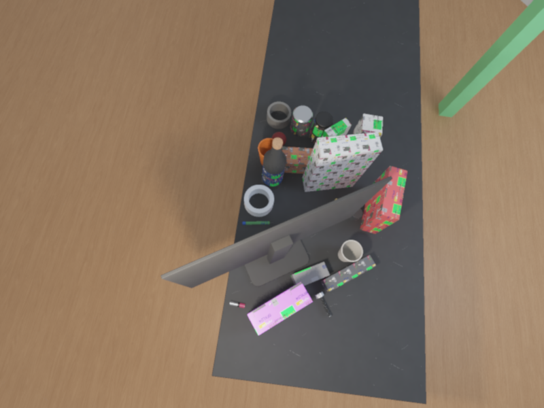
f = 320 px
depth to the bottle near (274, 165): 1.03 metres
the box near (279, 308) camera depth: 0.90 metres
camera-to-monitor near (277, 243) distance: 0.87 metres
distance from camera to the spot at (183, 188): 1.87 metres
d(the spot at (213, 155), the bottle near (274, 165)): 1.00 metres
depth reading for the spot at (213, 155): 1.95 metres
distance camera to the spot at (269, 146): 1.21 metres
